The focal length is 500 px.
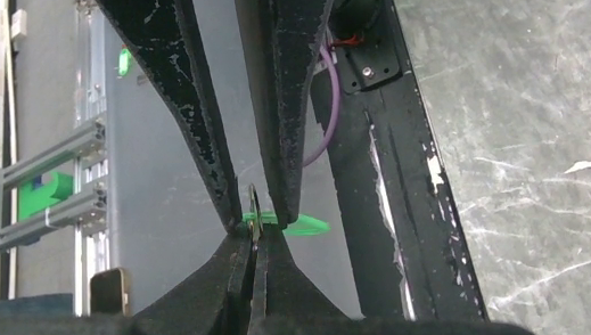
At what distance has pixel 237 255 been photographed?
11.1 cm

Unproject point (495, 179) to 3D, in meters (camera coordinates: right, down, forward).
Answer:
(0.194, 0.012, 0.485)

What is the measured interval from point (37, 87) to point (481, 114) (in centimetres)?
249.6

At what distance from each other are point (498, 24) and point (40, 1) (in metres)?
2.824

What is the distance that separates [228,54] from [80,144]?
0.309 meters

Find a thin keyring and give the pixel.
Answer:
(255, 203)

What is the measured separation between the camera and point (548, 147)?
469 millimetres

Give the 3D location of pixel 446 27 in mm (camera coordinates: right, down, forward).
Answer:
(167, -154, 552)

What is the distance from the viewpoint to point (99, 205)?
30.16 inches

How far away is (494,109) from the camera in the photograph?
0.503m

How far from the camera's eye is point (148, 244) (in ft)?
2.291

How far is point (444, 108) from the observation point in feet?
1.735

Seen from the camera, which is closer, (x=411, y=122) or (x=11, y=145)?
(x=411, y=122)

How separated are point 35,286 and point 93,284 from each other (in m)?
1.803

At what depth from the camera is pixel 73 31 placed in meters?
2.414

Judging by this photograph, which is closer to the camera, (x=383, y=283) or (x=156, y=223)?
(x=383, y=283)

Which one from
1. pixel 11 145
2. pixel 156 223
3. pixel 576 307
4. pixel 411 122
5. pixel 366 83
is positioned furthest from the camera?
pixel 11 145

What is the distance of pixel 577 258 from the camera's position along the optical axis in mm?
434
